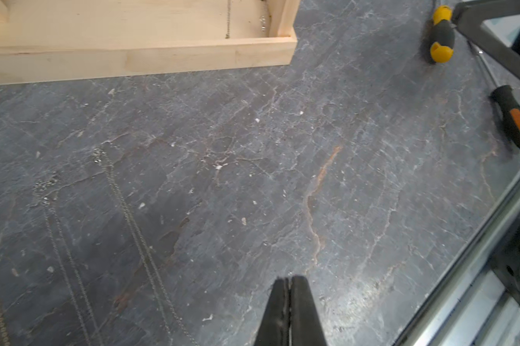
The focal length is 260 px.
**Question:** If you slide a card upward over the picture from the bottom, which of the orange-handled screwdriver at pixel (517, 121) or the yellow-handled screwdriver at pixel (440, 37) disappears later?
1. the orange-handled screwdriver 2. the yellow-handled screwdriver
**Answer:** 2

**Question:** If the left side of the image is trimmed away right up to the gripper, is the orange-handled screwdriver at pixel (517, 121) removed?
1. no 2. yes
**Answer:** 1

